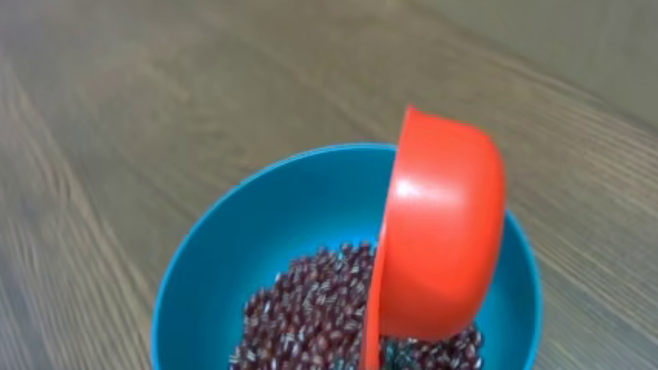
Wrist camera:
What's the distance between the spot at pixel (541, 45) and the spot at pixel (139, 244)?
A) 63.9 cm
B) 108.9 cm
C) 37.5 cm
C
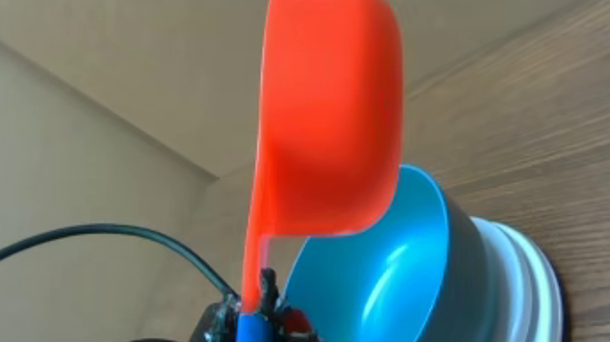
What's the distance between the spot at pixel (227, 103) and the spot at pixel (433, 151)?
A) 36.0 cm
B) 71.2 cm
A
